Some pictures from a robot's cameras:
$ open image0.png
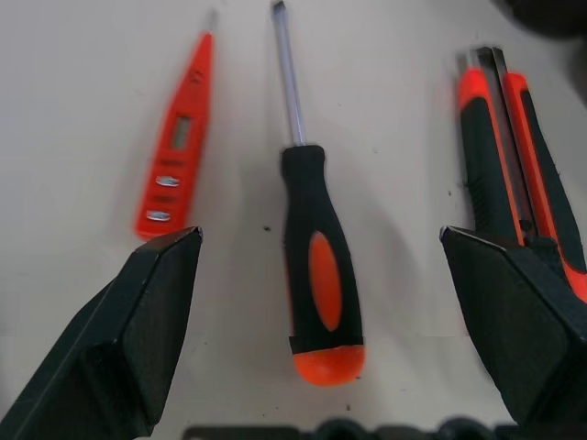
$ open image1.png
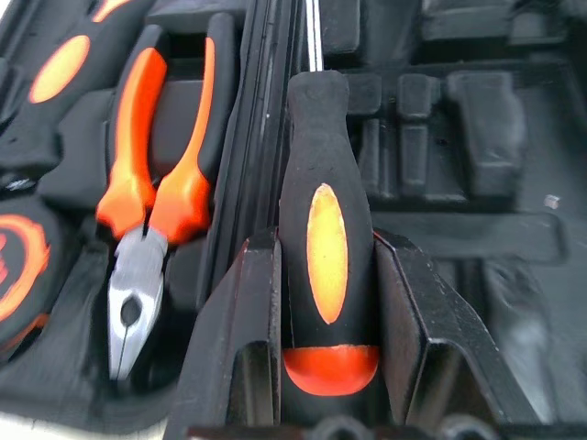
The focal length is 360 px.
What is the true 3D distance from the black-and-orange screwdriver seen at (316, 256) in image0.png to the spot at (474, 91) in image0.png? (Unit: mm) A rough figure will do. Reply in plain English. Straight-line distance, the black-and-orange screwdriver seen at (316, 256) in image0.png to the spot at (474, 91) in image0.png: 109 millimeters.
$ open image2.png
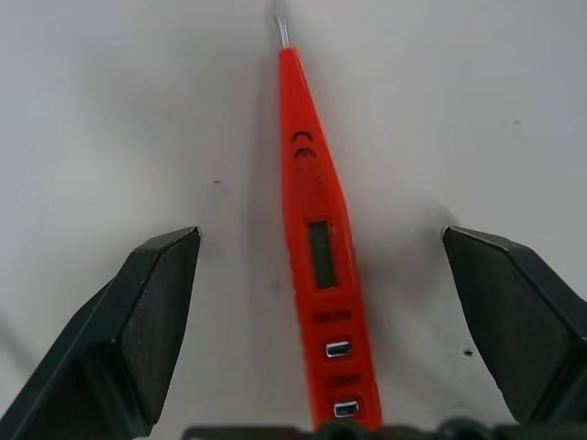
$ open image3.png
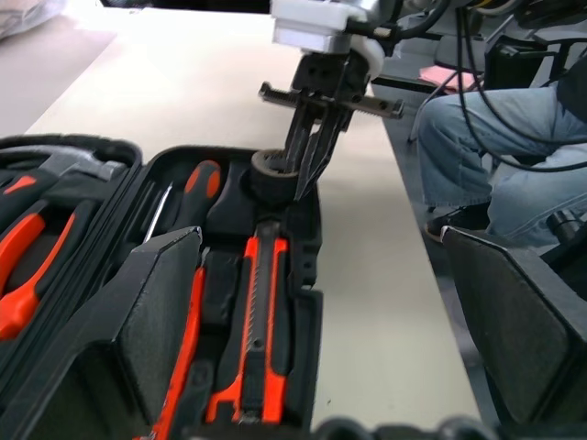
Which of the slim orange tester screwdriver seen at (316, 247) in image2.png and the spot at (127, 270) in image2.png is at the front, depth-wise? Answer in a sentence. For the slim orange tester screwdriver seen at (316, 247) in image2.png versus the spot at (127, 270) in image2.png, closer to the camera is the spot at (127, 270) in image2.png.
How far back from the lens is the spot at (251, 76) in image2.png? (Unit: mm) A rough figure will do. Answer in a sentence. The distance between the camera and the spot at (251, 76) in image2.png comes out to 99 millimeters.
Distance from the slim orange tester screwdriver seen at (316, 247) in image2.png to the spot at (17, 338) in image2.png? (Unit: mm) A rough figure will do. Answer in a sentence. distance from the spot at (17, 338) in image2.png to the slim orange tester screwdriver seen at (316, 247) in image2.png is roughly 92 millimeters
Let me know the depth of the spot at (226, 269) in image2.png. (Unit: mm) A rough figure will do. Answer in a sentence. The spot at (226, 269) in image2.png lies at roughly 103 millimeters from the camera.
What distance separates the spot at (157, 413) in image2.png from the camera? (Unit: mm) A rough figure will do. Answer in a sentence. The camera sees the spot at (157, 413) in image2.png at a depth of 71 millimeters.
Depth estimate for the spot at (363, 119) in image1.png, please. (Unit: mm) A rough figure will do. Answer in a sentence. Measured from the camera, the spot at (363, 119) in image1.png is 136 millimeters away.
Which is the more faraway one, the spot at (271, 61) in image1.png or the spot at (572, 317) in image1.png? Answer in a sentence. Comparing the spot at (271, 61) in image1.png with the spot at (572, 317) in image1.png, the object at greater depth is the spot at (271, 61) in image1.png.
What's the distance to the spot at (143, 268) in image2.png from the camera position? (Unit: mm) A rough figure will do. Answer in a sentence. The z-distance from the camera to the spot at (143, 268) in image2.png is 72 millimeters.
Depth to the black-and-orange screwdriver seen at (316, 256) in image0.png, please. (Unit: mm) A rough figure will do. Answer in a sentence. The black-and-orange screwdriver seen at (316, 256) in image0.png sits 121 millimeters from the camera.
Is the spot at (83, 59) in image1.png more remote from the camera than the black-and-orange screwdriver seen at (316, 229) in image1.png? yes
